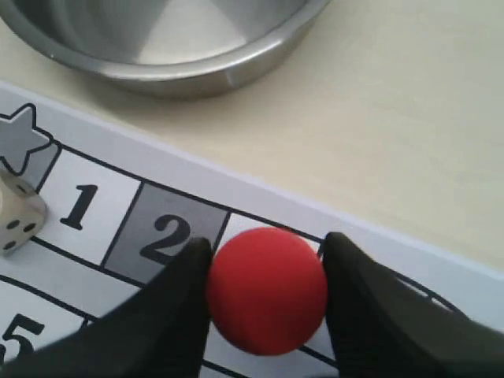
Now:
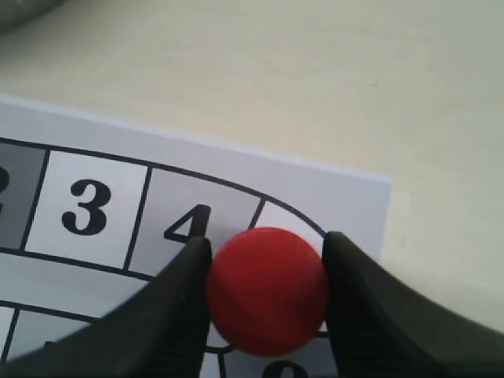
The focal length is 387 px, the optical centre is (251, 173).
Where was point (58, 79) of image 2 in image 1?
[242, 148]
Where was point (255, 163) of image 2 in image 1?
[421, 258]
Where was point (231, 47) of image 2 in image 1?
[404, 144]
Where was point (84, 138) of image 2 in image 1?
[261, 207]
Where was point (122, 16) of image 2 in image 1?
[305, 101]
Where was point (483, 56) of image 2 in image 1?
out of view
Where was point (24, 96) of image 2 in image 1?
[210, 159]
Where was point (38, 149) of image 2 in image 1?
[218, 209]
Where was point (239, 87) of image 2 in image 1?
[408, 182]
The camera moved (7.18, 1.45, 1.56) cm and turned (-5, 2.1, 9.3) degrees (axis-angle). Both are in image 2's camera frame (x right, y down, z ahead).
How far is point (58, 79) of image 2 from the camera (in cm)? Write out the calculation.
Match in image 1: (242, 148)
Lens distortion: small
Without the rotation = (242, 148) rotated by (5, -2.1, -9.3) degrees = (221, 117)
Parallax in x = 221 - 58 = 163 px
Pixels from centre = 221 - 251 = -30 px
Depth = (focal length * move right - pixels from centre * move ahead) / parallax = (387 * 7.18 - (-30) * 1.56) / 163 = (2778.66 - (-46.8)) / 163 = 2825.46 / 163 = 17.3 cm
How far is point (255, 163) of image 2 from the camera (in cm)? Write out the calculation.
Match in image 1: (421, 258)
Lens distortion: small
Without the rotation = (421, 258) rotated by (5, -2.1, -9.3) degrees = (411, 196)
Parallax in x = 411 - 255 = 156 px
Pixels from centre = 411 - 251 = 160 px
Depth = (focal length * move right - pixels from centre * move ahead) / parallax = (387 * 7.18 - 160 * 1.56) / 156 = (2778.66 - 249.6) / 156 = 2529.06 / 156 = 16.2 cm
